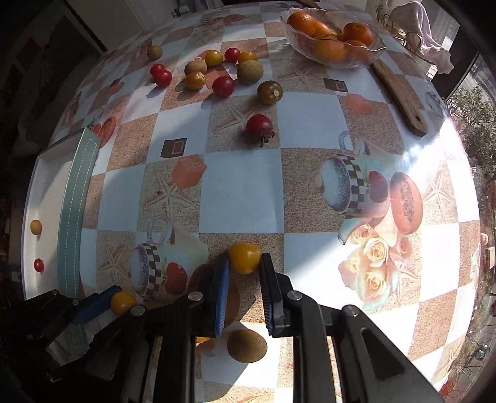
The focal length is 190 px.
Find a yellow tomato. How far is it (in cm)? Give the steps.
Position in the image: (243, 255)
Opposite edges: (228, 256), (259, 261)
Apparent size = √((259 − 228)² + (261 − 256)²) = 31 px
Real size ≈ 1.9 cm
Depth = focal length × real size ÷ apparent size = 190 × 1.9 ÷ 31 = 11.6 cm
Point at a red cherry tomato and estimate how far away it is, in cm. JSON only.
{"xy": [223, 87], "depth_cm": 14.9}
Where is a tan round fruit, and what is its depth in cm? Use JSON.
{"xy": [250, 70], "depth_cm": 14.5}
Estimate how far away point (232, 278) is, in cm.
13.1
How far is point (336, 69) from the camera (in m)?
0.153
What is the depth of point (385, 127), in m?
0.131
